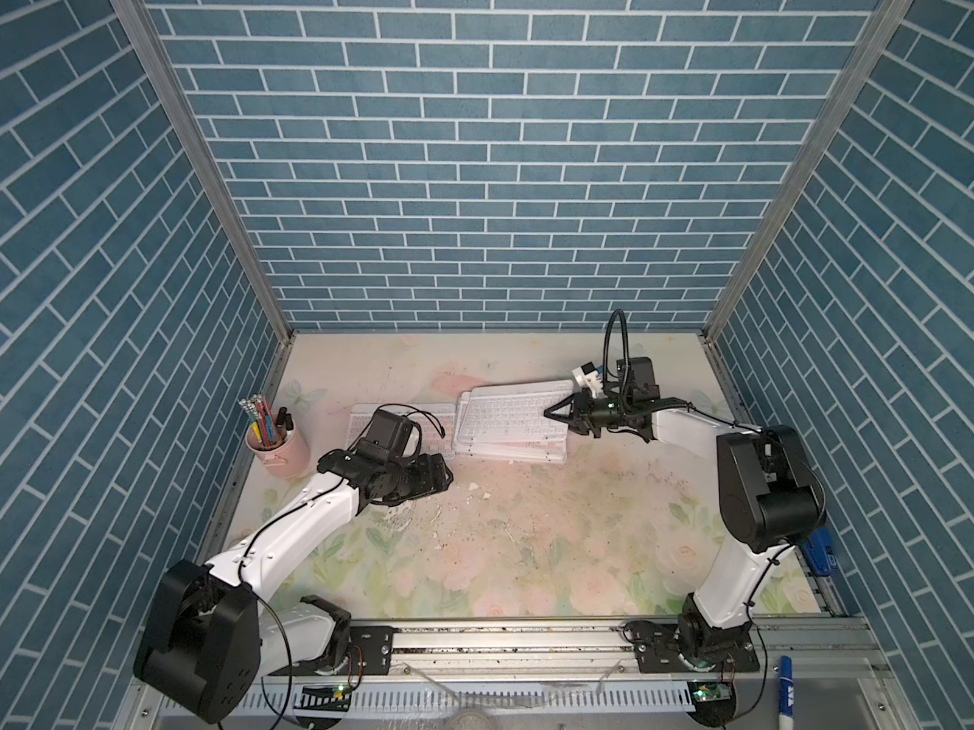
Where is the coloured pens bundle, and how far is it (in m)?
(271, 432), 0.889 m
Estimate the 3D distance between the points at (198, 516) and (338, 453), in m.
0.495
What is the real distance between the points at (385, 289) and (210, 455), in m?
0.550
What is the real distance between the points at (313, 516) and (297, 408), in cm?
61.4
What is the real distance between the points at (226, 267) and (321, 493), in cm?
71.1
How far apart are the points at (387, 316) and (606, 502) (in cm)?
73.6
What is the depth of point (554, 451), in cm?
97.5
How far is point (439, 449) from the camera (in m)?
0.997
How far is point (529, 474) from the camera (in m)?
0.967
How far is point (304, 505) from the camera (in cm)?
52.3
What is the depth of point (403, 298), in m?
1.187
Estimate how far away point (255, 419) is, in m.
0.860
